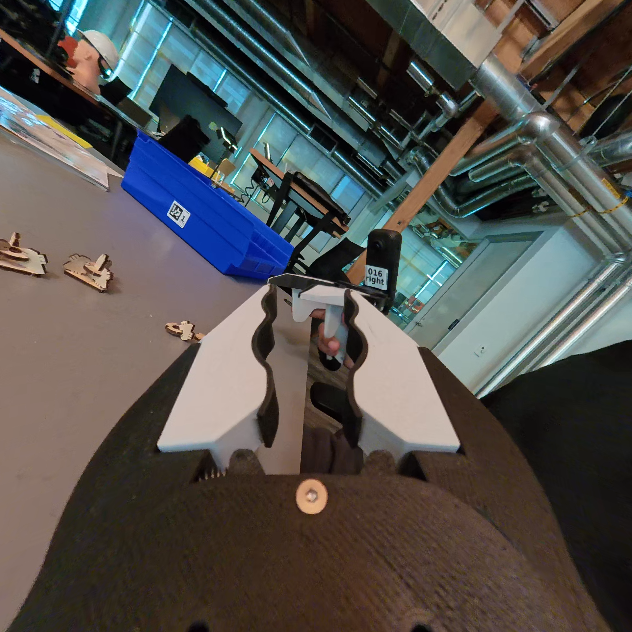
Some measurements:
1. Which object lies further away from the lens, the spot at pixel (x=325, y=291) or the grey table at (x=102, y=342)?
The spot at pixel (x=325, y=291) is more distant.
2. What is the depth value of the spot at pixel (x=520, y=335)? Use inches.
It's roughly 110.4 in from the lens.
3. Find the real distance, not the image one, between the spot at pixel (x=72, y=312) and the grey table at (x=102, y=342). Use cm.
It's about 3.0 cm.
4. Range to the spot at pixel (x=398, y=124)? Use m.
It's roughly 4.053 m from the lens.
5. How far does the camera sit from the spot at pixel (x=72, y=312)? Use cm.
Around 17.8 cm.
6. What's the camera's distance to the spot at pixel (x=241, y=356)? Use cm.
Around 8.8 cm.
